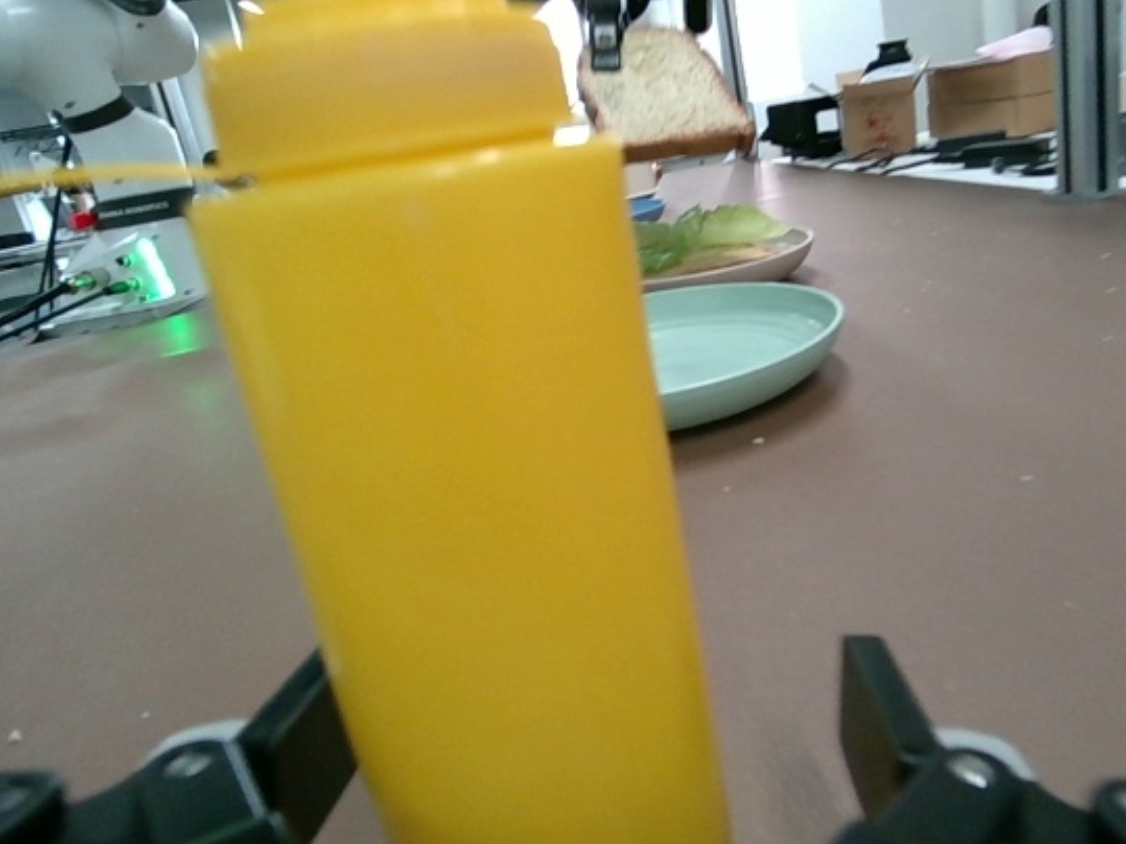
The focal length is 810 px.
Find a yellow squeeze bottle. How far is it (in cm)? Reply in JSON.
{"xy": [423, 270], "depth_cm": 7.4}
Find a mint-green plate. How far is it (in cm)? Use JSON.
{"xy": [734, 343], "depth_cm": 45.5}
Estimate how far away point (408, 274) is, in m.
0.074
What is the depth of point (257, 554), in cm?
31.6
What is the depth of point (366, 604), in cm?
8.5
